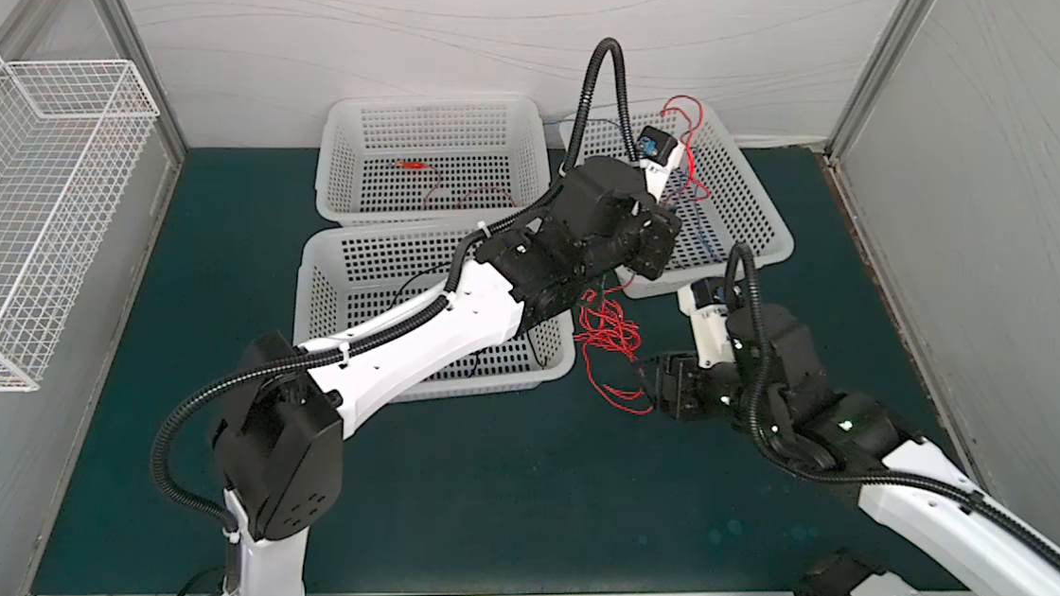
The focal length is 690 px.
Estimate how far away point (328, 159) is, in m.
1.107
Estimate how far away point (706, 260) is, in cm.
109.1
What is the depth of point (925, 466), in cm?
53.4
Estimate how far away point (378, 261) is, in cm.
102.9
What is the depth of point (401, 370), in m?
0.501
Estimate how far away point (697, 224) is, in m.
1.128
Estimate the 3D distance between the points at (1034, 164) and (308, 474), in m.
0.908
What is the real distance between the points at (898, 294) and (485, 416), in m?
0.711
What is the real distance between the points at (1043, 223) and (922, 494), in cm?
50.3
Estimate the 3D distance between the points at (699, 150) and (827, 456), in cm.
69.4
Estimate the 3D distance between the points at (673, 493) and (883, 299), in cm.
47.2
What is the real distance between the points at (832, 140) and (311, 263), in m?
0.953
